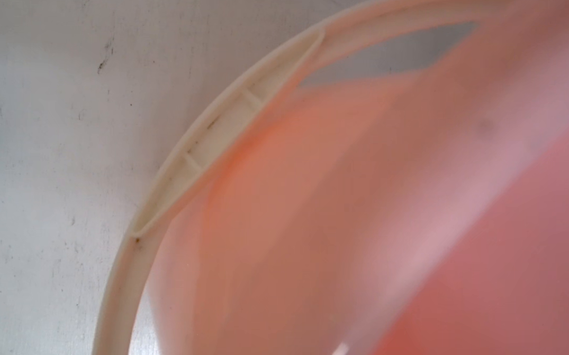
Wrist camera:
Would you say point column 69, row 236 sits under 300 mm away from the camera?

yep

How far is point column 129, row 176 from where the picture was taken, in mm? Reply in plain English.

The picture puts point column 129, row 176 at a depth of 246 mm.

What's the distance to point column 150, row 11 from the camera position, in mm? Reply in plain English.

The camera's distance to point column 150, row 11 comes out to 252 mm.

Need the camera-distance difference: point column 244, row 11 minus point column 106, row 206. Use mm. Reply in plain English.

The additional distance from the camera to point column 244, row 11, beyond point column 106, row 206, is 40 mm.

Could you estimate how far point column 141, row 132 is from the camera, in mm? Reply in plain English.

The camera depth at point column 141, row 132 is 249 mm.

Tell me how far into the scene point column 43, row 286 sits, measured from the camera. Use mm. Reply in plain English.

The camera sees point column 43, row 286 at a depth of 222 mm.

Give an estimate of the distance between point column 244, row 11 and point column 129, row 176. Use mm. Reply in plain English.

The estimated distance from point column 129, row 176 to point column 244, row 11 is 146 mm.

How far are point column 106, row 206 and point column 43, row 286 from each other, in mm? Reply in plain English.

Point column 106, row 206 and point column 43, row 286 sit about 72 mm from each other.

